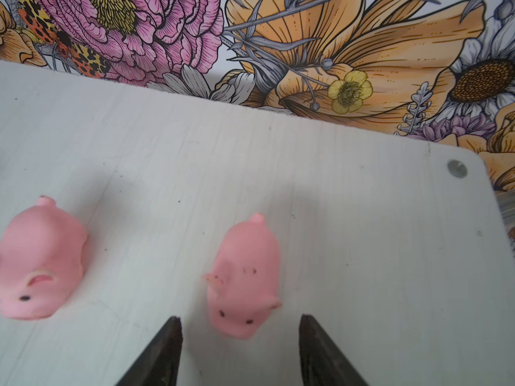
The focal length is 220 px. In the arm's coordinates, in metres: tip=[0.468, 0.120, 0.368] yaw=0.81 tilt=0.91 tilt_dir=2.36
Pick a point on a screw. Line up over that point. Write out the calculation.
Screw: at (457, 168)
Spot straight below the gripper: (238, 327)
Error right in the image ≈ 0.149 m
Error up in the image ≈ 0.088 m
Image right, in the arm's axes = (cos(yaw), sin(yaw)) = (cos(0.81), sin(0.81)) = (0.689, 0.724)
Image up, in the arm's axes = (-sin(yaw), cos(yaw)) = (-0.724, 0.689)
Move = error right × image right + error up × image up = 0.149 × (0.689, 0.724) + 0.088 × (-0.724, 0.689) = (0.039, 0.169) m
New position = tip + move = (0.468, 0.120) + (0.039, 0.169) = (0.507, 0.289) m
Distance to move = √(0.039² + 0.169²) = 0.173 m
Lined up to begin with (within 0.02 m)? 0.173 ≥ 0.02, so no
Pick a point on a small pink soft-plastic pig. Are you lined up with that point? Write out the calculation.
Small pink soft-plastic pig: at (32, 275)
Spot straight below the gripper: (238, 327)
Error right in the image ≈ -0.080 m
Error up in the image ≈ 0.019 m
Image right, in the arm's axes = (cos(yaw), sin(yaw)) = (cos(0.81), sin(0.81)) = (0.689, 0.724)
Image up, in the arm's axes = (-sin(yaw), cos(yaw)) = (-0.724, 0.689)
Move = error right × image right + error up × image up = -0.080 × (0.689, 0.724) + 0.019 × (-0.724, 0.689) = (-0.069, -0.045) m
New position = tip + move = (0.468, 0.120) + (-0.069, -0.045) = (0.399, 0.075) m
Distance to move = √((-0.069)² + (-0.045)²) = 0.082 m
Lined up (within 0.02 m)? 0.082 ≥ 0.02, so no
